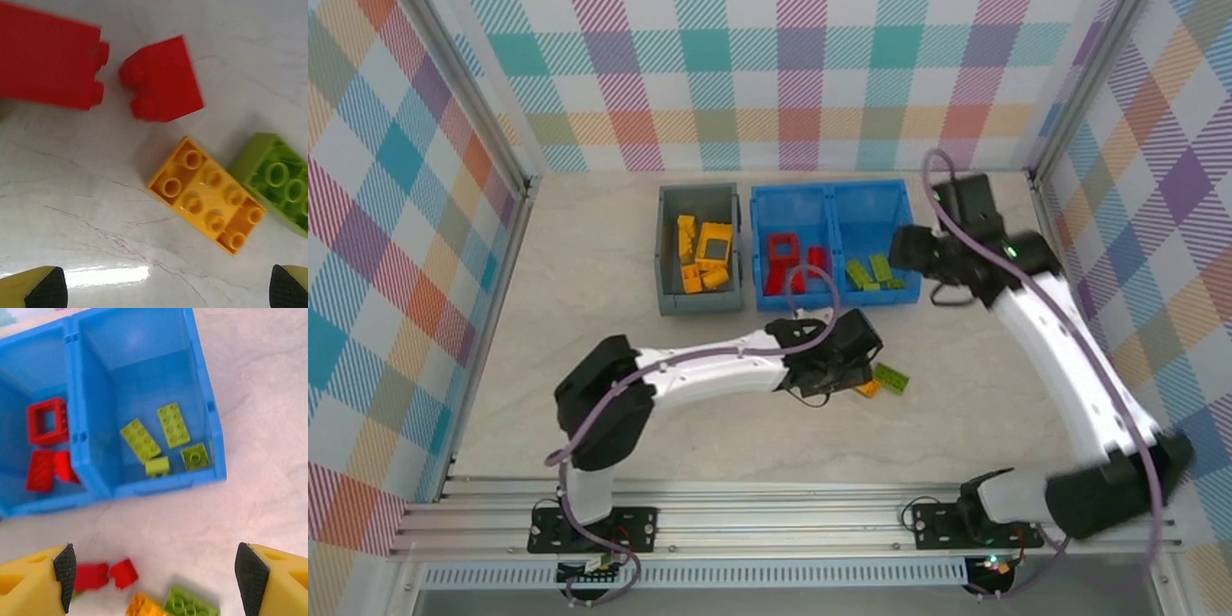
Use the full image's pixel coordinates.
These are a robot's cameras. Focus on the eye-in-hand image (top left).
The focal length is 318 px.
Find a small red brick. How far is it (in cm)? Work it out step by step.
Location: (160, 77)
Opposite edges: (147, 46), (172, 120)
Size in pixels = sqrt((172 - 147)**2 + (120 - 46)**2) = 78 px
True size ~ 3.1 cm
Distance = focal length * true size / size in pixels = 318 * 3.1 / 78 = 12.6 cm
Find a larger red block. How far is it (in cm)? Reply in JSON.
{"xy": [37, 53], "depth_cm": 11.1}
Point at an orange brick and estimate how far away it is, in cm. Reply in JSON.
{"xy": [206, 194], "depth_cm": 15.7}
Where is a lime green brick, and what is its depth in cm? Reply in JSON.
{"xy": [284, 185], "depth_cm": 17.2}
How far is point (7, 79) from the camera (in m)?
0.109
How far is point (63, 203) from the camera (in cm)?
15.1
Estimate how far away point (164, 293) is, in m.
0.177
